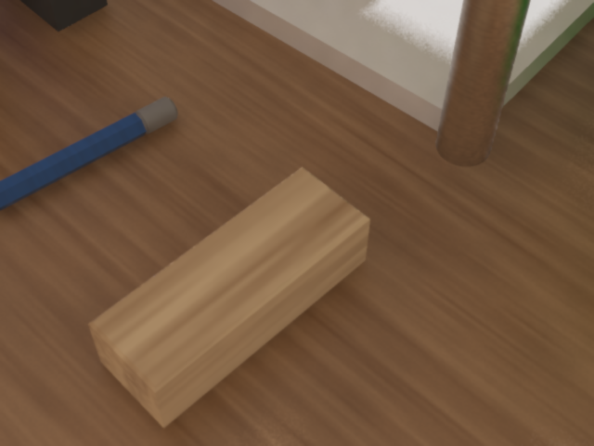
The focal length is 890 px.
Input: Between the block at (x=230, y=295) and pixel (x=167, y=248), which is further from where the shot was taken?
Output: pixel (x=167, y=248)
Input: Report the depth value at pixel (x=331, y=255). Measure in millimetres. Just the number.
Output: 246
Input: Please report the distance between the lens and pixel (x=122, y=233). Measure in millimetres. Just the number.
Output: 273
Input: Can you tell how far pixel (x=151, y=297) is from the camera in millimetres? Just the number.
Output: 233
Input: Camera distance of pixel (x=538, y=1) in millimetres? Just the number.
Output: 328
Input: Pick the farther one: pixel (x=158, y=386) or pixel (x=324, y=290).
Output: pixel (x=324, y=290)
